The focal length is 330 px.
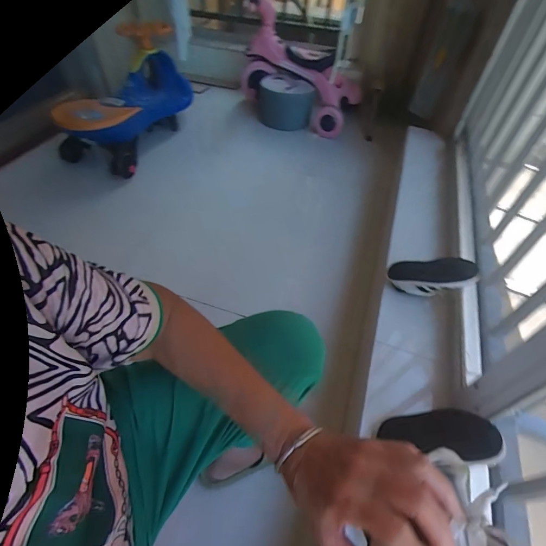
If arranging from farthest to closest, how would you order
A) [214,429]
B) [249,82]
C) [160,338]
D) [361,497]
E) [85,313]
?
[249,82]
[214,429]
[160,338]
[85,313]
[361,497]

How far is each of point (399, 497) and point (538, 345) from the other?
34.6 centimetres

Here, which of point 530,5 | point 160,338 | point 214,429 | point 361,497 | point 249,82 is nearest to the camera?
point 361,497

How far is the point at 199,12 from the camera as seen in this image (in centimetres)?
212.0

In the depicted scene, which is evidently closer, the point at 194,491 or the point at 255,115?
the point at 194,491

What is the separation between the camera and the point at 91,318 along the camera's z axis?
0.931 feet

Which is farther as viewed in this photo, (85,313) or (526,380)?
(526,380)

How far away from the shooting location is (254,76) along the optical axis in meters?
1.78

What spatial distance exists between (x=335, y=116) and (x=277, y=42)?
0.57 metres

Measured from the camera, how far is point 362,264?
1.91m

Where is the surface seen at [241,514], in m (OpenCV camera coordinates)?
(-0.064, 0.494, 0.678)

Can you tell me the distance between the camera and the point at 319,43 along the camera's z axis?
1829 mm

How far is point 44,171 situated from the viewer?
1594 millimetres

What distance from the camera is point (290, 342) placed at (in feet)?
1.47

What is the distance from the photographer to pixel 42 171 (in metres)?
1.59

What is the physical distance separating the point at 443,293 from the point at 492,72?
0.80 meters

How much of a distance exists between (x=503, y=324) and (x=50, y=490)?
26.96 inches

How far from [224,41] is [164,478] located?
100.43 inches

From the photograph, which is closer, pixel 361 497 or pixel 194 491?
pixel 361 497

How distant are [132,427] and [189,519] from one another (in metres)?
0.41

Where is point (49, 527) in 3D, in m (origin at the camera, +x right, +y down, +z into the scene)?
(-0.156, 0.178, 0.231)

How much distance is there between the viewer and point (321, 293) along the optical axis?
2.31 meters

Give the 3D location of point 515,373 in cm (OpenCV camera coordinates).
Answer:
(34.9, 14.5, 47.7)
